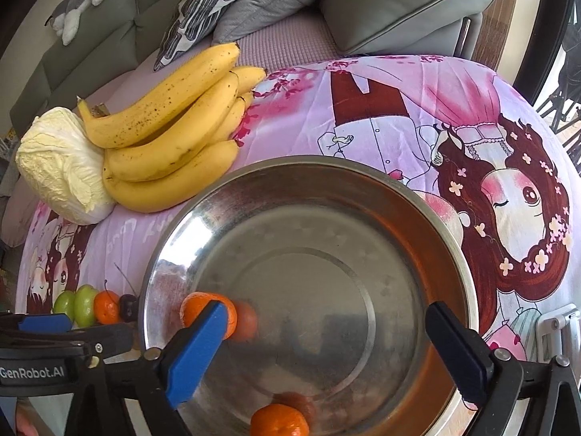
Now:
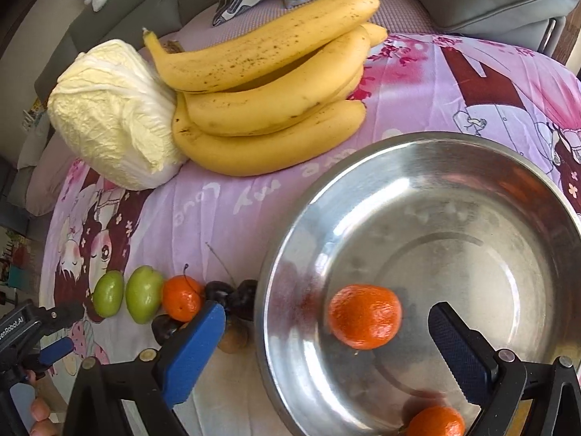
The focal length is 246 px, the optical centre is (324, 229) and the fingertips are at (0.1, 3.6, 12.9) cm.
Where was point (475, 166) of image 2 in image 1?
[317, 184]
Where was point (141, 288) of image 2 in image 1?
[83, 302]
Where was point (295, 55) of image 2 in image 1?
[171, 112]
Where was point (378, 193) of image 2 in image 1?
[232, 218]
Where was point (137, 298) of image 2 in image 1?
[80, 310]
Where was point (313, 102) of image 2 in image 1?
[185, 150]
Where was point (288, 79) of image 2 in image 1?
[169, 132]
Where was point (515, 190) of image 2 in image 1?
[364, 201]
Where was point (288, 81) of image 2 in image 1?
[168, 135]
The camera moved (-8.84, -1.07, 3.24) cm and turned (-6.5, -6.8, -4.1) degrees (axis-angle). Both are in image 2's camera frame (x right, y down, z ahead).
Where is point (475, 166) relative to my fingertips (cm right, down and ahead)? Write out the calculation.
Same point in image 1: (317, 184)
Lens distortion: too large to triangulate
Estimated depth ~ 14.6 cm
Right of the camera ~ 10.7 cm
Down from the camera ~ -4.5 cm
Offset = (right, down, depth) - fingertips = (10.7, -4.5, 14.6) - (0.1, 3.6, 12.9) = (10.6, -8.1, 1.7) cm
Between the fingers? no
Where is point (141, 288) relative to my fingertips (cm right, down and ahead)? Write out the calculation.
Same point in image 1: (83, 302)
Lens distortion: too large to triangulate
Estimated depth ~ 16.4 cm
Right of the camera ~ -15.7 cm
Down from the camera ~ 5.0 cm
Offset = (right, down, depth) - fingertips = (-15.7, 5.0, 16.4) - (0.1, 3.6, 12.9) = (-15.8, 1.4, 3.5) cm
Between the fingers? no
